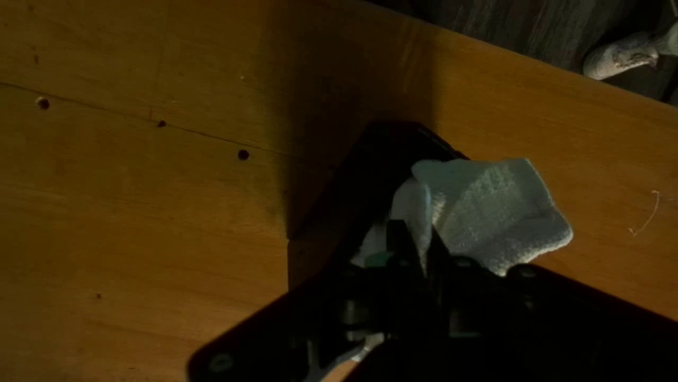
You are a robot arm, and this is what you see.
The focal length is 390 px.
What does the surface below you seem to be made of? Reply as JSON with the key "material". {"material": "wood"}
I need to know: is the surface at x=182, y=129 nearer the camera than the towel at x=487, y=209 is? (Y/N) N.
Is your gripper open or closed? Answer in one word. Closed
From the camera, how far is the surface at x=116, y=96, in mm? Approximately 315 mm.
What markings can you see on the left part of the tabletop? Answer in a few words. small dark round spots
